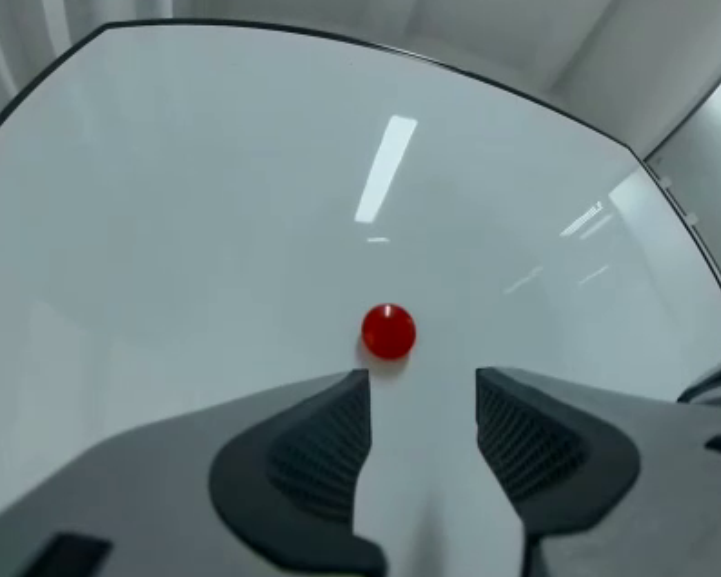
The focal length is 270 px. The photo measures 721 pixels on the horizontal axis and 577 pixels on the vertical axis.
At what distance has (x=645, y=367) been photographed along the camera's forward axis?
0.173 metres

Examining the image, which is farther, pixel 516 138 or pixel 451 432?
pixel 516 138

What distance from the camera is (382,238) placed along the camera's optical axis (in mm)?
183

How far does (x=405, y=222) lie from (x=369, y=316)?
82mm

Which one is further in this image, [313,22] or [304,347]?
[313,22]

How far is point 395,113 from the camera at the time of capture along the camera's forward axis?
0.825 ft

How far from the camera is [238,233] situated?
0.166 m

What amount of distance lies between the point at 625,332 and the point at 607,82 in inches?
112.40

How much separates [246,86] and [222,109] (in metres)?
0.047

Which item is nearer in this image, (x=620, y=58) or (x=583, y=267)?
(x=583, y=267)

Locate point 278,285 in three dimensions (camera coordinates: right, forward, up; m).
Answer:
(-0.046, 0.158, 0.001)

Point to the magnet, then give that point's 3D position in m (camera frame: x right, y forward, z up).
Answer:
[387,332], at (0.014, 0.146, -0.024)

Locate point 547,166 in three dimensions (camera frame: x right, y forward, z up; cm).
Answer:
(24.0, 27.8, 15.6)

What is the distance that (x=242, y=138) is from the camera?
0.198 metres

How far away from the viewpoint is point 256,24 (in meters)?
0.289

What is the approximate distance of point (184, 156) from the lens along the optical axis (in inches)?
7.13

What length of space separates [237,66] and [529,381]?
36.8cm

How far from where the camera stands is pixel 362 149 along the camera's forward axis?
0.711 feet
